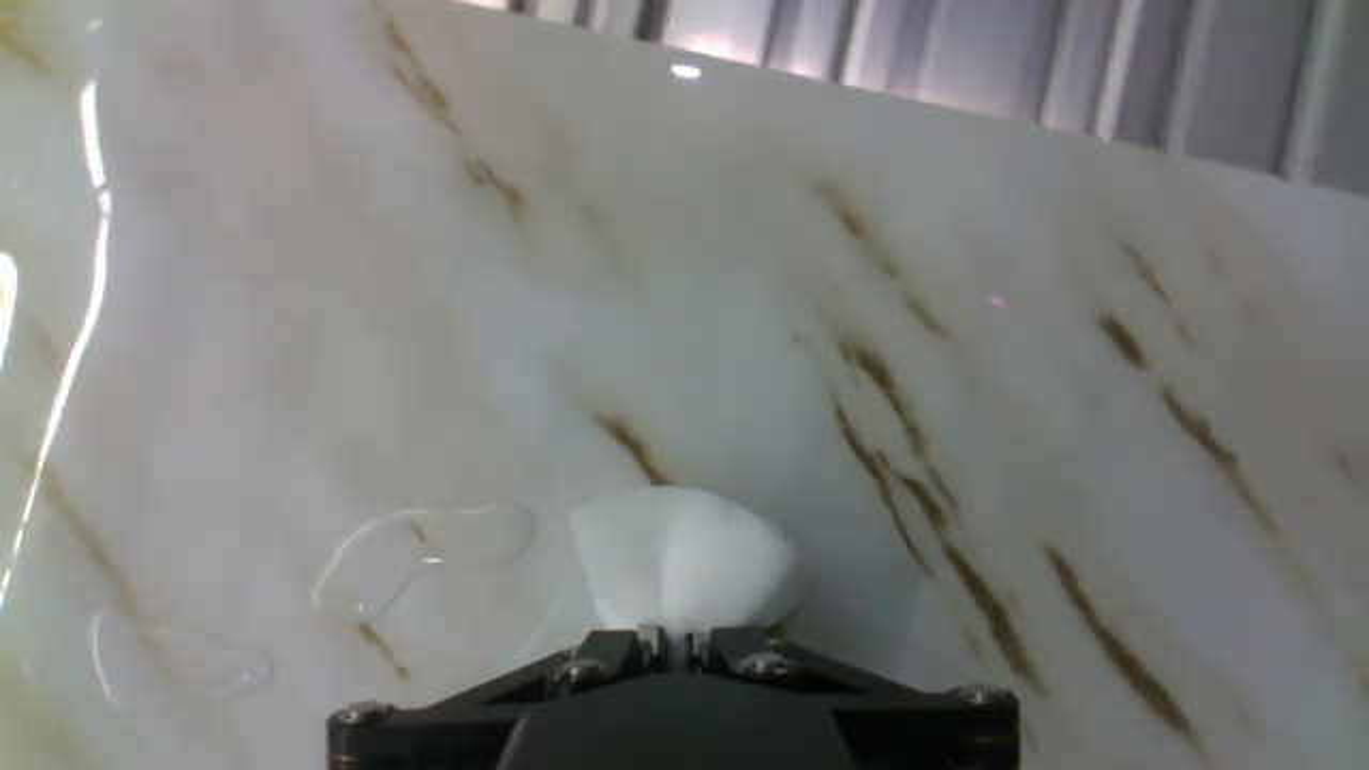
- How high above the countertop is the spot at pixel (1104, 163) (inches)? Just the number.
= 0.0
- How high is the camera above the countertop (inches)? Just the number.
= 11.6
